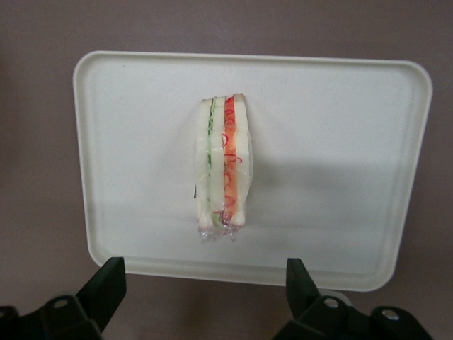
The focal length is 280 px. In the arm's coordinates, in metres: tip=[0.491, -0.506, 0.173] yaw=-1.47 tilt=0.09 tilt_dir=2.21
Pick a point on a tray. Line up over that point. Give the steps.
Tray: at (337, 124)
Spot straight below the gripper: (218, 221)
Offset right in the picture ≈ 0.120 m
Offset up in the picture ≈ 0.073 m
Picture right, in the arm's axes = (cos(yaw), sin(yaw)) = (cos(-1.47), sin(-1.47)) = (0.101, -0.995)
Picture up, in the arm's axes = (-sin(yaw), cos(yaw)) = (0.995, 0.101)
Move = offset right * picture right + offset up * picture up = 0.120 * (0.101, -0.995) + 0.073 * (0.995, 0.101) = (0.085, -0.112) m
New position = tip + move = (0.491, -0.506) + (0.085, -0.112) = (0.576, -0.618) m
Distance to move = sqrt(0.085^2 + (-0.112)^2) = 0.141 m
Lined up before moving (within 0.02 m)? 0.141 >= 0.02, so no
